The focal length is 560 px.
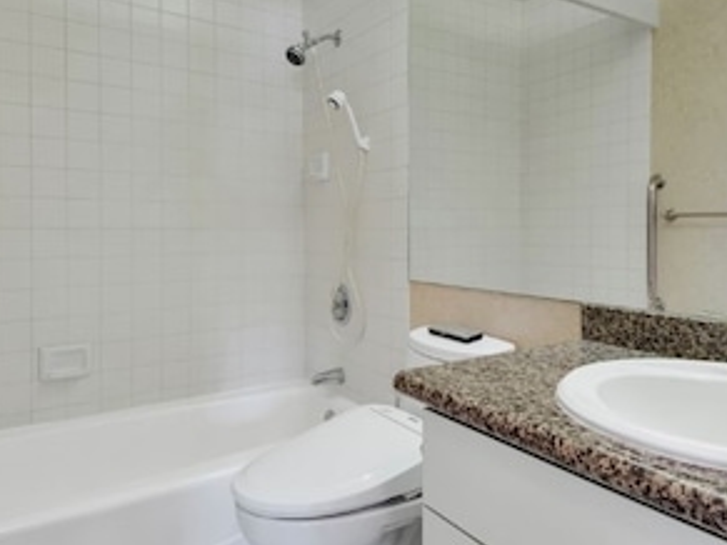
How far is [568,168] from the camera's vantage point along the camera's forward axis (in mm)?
1367

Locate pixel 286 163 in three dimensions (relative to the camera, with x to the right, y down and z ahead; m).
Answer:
(-0.32, -0.47, 2.37)

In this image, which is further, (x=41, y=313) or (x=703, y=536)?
(x=41, y=313)

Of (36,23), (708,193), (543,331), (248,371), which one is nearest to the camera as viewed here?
(708,193)

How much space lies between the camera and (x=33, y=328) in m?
1.96

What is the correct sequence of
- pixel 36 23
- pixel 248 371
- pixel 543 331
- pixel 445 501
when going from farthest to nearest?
pixel 248 371, pixel 36 23, pixel 543 331, pixel 445 501

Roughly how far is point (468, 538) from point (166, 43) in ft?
6.43

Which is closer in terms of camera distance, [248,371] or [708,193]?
[708,193]

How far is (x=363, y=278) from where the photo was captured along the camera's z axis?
6.77 ft

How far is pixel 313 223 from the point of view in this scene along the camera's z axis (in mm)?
2374

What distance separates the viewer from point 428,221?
1.80m

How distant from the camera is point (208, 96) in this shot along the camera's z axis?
7.13 ft

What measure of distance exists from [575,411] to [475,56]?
1241 mm

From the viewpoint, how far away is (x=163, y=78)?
208 cm

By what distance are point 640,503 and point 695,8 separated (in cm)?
99

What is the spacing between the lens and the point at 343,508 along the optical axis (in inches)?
48.6

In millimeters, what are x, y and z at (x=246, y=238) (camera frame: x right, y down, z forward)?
(-469, -149, 2316)

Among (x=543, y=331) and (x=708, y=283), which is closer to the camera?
(x=708, y=283)

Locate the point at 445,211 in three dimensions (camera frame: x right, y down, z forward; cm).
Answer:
(27, -20, 176)

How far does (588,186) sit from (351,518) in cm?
94

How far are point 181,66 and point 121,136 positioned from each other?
0.35 m

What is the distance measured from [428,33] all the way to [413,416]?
3.88ft

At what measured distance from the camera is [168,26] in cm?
207
